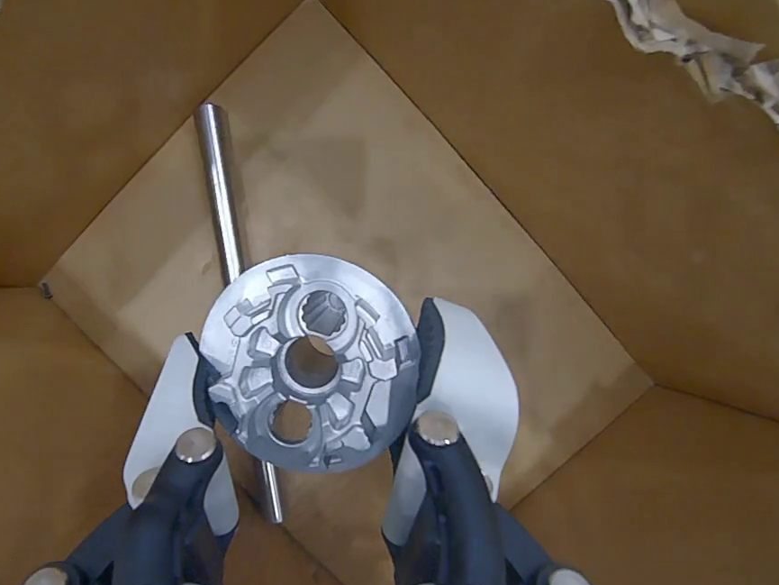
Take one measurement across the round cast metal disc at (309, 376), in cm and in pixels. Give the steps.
Actual size ≈ 5.7 cm
Endpoints: (309, 254), (309, 472)
Apparent size = 472 − 254 = 218 px
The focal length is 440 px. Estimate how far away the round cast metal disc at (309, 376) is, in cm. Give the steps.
Depth = focal length × actual size ÷ apparent size = 440 × 5.7 ÷ 218 = 11.5 cm
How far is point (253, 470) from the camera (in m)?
0.25
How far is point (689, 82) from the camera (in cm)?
10.0
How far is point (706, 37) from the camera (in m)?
0.09
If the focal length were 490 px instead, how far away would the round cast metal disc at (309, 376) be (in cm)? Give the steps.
Depth = focal length × actual size ÷ apparent size = 490 × 5.7 ÷ 218 = 12.8 cm
